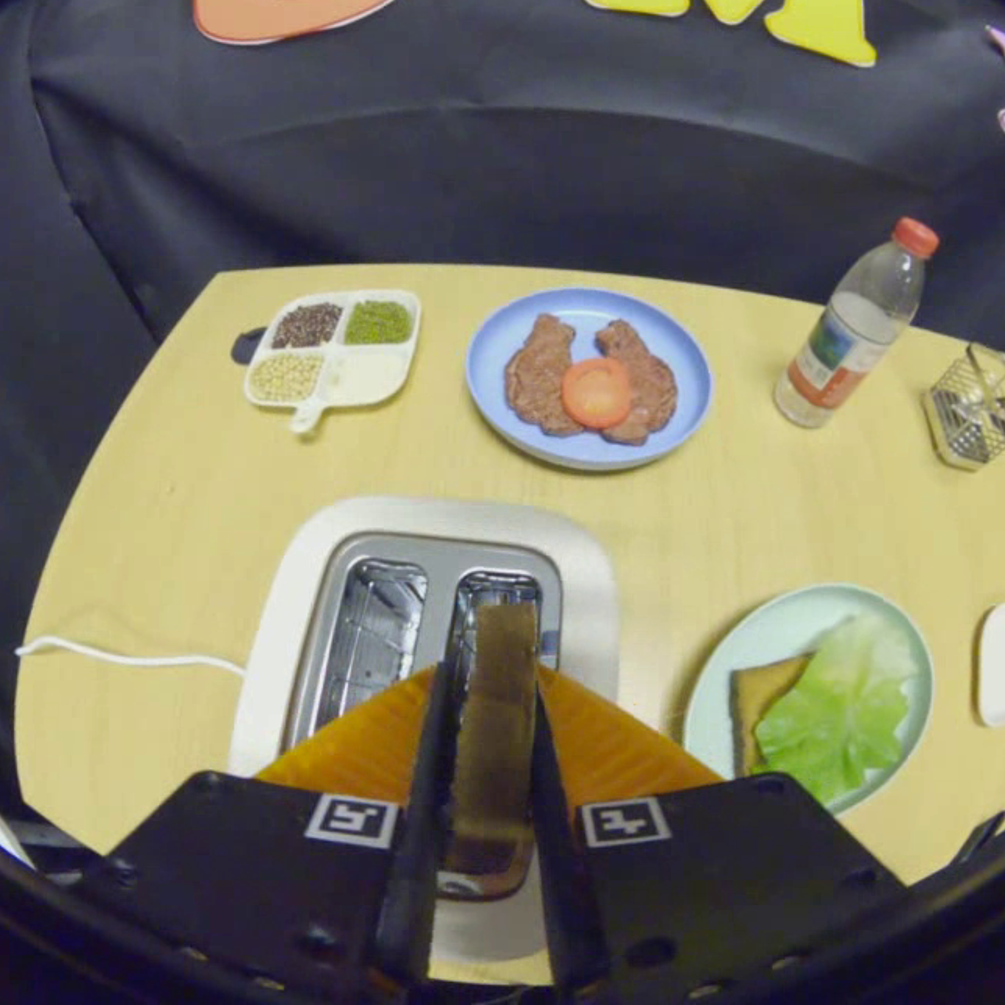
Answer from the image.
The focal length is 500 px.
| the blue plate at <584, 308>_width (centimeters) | 20.9 |
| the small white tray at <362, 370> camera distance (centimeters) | 42.0 |
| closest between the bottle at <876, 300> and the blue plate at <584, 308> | bottle |
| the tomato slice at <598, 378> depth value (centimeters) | 39.5 |
